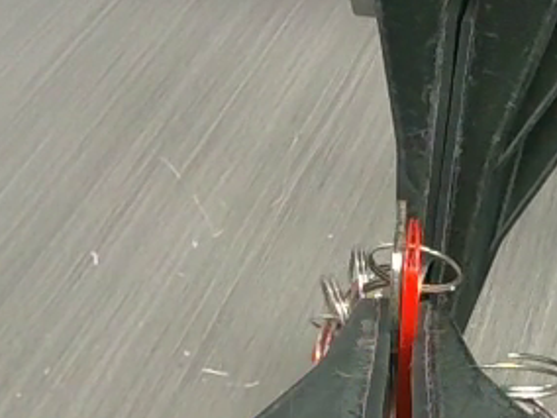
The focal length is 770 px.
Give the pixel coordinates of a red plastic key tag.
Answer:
(401,407)

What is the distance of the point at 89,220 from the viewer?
0.598m

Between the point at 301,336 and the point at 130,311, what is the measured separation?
12.1cm

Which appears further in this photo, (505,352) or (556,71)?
(505,352)

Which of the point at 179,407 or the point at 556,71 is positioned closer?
the point at 556,71

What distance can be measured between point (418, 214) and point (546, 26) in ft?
0.145

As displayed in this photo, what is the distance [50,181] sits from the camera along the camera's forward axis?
632 mm

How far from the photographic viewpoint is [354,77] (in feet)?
2.104

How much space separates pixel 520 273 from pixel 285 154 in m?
0.207

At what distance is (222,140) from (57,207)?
0.435 feet

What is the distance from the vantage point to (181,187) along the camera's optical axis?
23.67 inches

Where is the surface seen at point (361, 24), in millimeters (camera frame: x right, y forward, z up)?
(75, 683, 163)

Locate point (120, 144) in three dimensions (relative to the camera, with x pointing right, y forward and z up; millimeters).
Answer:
(-123, 644, 51)

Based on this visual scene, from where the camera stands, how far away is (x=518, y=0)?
138mm

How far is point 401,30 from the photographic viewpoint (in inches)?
5.88

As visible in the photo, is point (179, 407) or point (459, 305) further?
point (179, 407)

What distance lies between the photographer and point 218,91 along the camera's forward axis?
661 mm

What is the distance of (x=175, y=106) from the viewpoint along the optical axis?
2.161 ft
